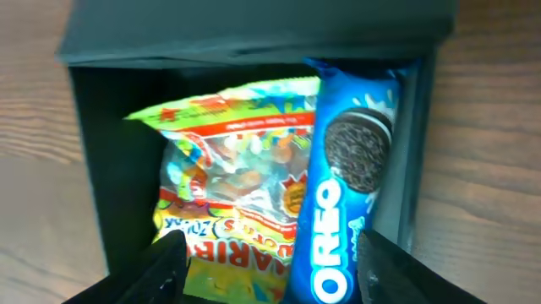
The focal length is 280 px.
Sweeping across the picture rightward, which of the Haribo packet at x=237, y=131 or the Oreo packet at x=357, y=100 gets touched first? the Haribo packet
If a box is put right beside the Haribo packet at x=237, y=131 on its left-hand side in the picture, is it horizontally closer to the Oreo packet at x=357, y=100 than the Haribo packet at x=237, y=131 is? no
